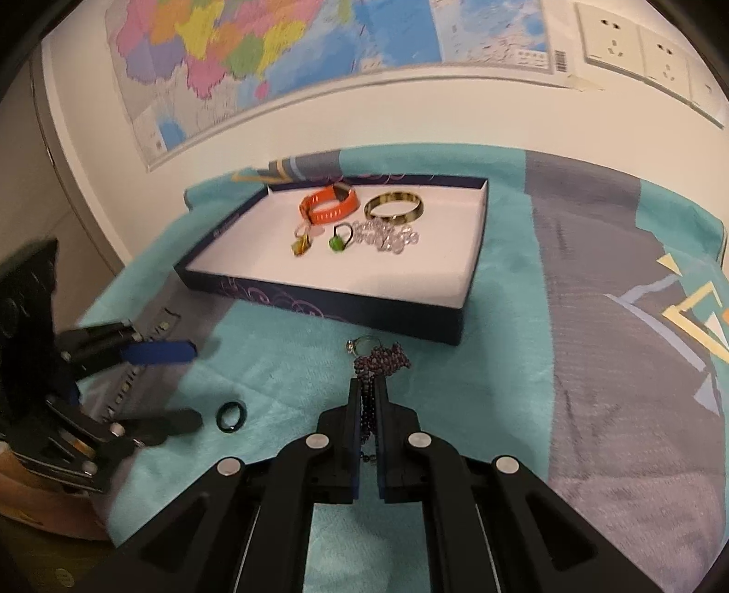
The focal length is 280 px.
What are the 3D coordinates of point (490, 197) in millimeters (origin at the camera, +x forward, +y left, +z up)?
(276, -138, 111)

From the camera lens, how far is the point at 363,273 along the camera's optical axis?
0.227 metres

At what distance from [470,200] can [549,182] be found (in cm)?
12.4

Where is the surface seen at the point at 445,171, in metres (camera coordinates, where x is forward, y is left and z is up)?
(0.332, -0.104, 0.164)

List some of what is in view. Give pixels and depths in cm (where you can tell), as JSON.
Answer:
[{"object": "navy tray", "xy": [317, 307], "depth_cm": 19.3}, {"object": "dark purple beaded bracelet", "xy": [384, 360]}, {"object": "small silver ring", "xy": [360, 345]}]

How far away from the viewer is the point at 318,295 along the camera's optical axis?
0.598 ft

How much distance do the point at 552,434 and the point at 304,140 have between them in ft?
1.549

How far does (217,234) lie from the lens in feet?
1.034

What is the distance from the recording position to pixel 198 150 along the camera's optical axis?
1.567 ft

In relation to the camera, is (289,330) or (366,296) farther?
(289,330)

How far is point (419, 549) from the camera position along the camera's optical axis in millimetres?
85

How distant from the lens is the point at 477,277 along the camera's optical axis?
7.82 inches

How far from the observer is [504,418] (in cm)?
12.2

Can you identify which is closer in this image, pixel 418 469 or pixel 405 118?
pixel 418 469

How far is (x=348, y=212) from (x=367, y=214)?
0.029 meters

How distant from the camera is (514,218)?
0.240 meters

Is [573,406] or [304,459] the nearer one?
[304,459]

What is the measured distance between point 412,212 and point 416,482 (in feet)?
0.795
